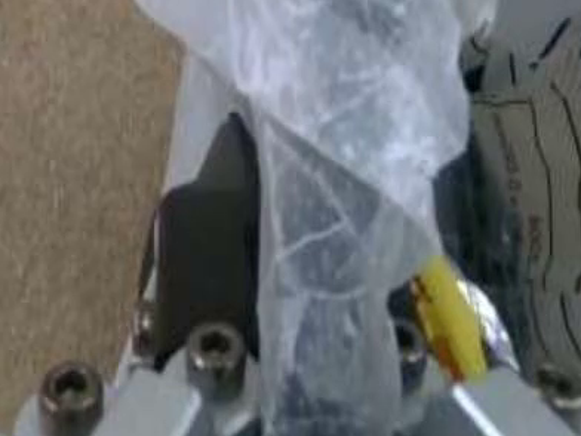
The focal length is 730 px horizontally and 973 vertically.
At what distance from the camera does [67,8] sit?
15.85 inches

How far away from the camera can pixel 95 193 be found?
0.38 m

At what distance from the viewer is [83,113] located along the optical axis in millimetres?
387

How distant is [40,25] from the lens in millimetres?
395

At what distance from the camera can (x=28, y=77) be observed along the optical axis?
385mm

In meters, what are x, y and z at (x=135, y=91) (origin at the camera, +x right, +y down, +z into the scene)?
(-0.088, -0.054, 0.399)

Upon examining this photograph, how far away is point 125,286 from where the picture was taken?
36.6 cm

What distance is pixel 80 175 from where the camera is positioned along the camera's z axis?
37.7cm

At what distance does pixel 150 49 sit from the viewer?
40.8 centimetres

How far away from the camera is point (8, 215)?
14.19 inches

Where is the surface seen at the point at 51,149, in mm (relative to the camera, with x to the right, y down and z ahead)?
(-130, -28, 377)
